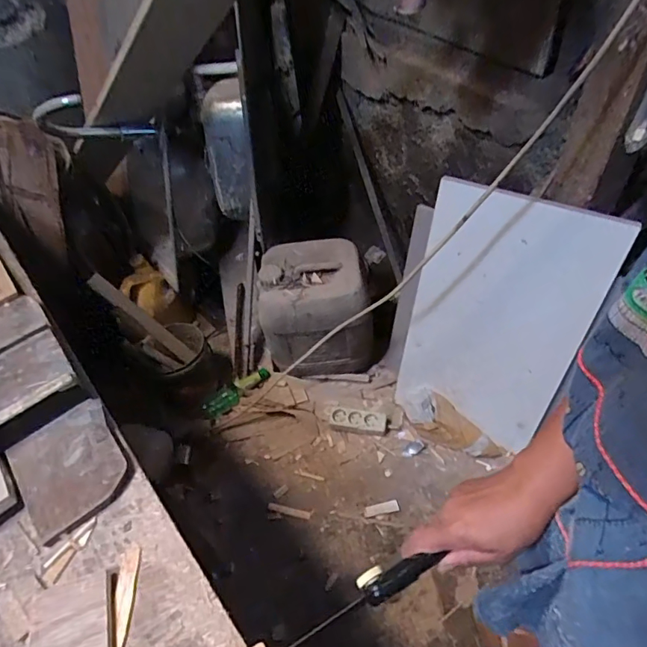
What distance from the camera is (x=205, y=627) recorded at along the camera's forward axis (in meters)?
0.44

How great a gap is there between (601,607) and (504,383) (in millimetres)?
884

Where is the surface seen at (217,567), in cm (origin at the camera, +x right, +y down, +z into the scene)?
(-25.5, 58.3, 112.8)

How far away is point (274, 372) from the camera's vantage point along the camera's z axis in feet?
4.57

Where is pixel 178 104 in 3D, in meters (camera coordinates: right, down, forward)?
(-0.410, -0.620, 1.339)

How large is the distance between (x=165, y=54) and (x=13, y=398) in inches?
31.36

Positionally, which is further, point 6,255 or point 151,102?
point 151,102

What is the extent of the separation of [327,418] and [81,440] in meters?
0.84

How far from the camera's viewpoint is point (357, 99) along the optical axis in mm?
1318

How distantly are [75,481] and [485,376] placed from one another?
0.92m

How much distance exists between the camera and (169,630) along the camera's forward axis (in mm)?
437

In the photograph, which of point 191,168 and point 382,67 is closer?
point 382,67

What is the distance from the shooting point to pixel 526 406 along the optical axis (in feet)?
3.68

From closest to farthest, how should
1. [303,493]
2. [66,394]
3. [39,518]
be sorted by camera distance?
1. [39,518]
2. [66,394]
3. [303,493]

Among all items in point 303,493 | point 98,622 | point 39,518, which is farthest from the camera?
point 303,493

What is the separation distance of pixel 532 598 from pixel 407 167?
3.578ft

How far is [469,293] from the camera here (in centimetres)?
104.9

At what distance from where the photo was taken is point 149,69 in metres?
1.06

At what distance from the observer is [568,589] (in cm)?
32.3

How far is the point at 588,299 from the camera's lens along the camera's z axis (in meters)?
0.94

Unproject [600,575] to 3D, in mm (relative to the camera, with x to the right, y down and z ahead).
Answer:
(177, 161, 302)

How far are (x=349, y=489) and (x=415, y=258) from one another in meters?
0.61

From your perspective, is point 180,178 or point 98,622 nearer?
point 98,622
